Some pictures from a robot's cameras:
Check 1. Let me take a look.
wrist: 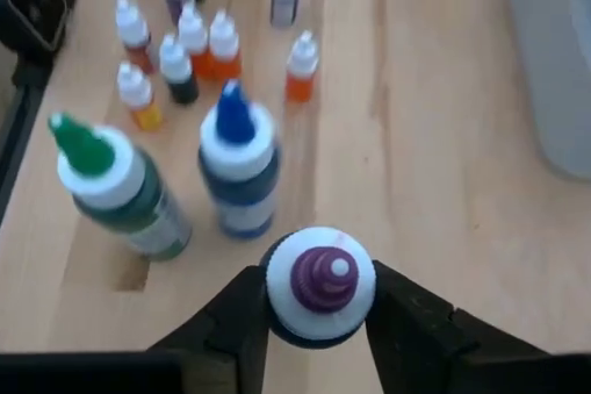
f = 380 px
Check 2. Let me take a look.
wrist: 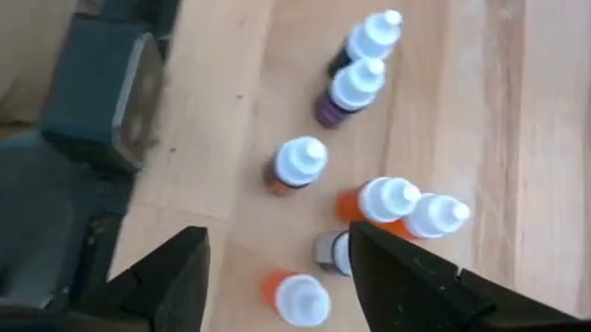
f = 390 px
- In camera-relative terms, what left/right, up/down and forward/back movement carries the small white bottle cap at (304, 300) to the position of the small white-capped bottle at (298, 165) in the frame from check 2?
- left by 0.1 cm; up by 4.6 cm; forward by 1.1 cm
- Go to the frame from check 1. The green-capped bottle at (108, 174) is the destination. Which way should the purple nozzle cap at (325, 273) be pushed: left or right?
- left
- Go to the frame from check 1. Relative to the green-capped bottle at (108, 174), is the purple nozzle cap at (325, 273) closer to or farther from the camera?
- closer
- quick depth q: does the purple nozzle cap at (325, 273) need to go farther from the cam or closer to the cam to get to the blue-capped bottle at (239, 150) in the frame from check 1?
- farther
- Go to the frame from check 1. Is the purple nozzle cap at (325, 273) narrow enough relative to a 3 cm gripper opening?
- yes
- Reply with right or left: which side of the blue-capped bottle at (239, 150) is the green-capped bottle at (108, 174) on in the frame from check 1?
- left
